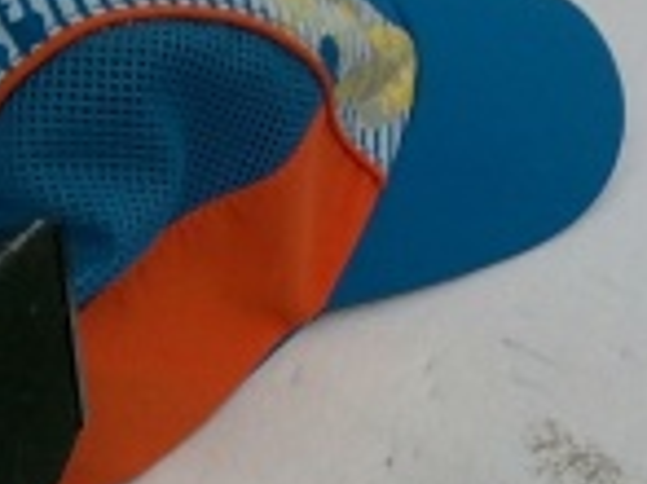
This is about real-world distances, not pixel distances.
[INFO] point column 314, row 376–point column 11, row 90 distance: 85 mm
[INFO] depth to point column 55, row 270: 96 mm
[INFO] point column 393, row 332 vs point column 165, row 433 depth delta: 31 mm
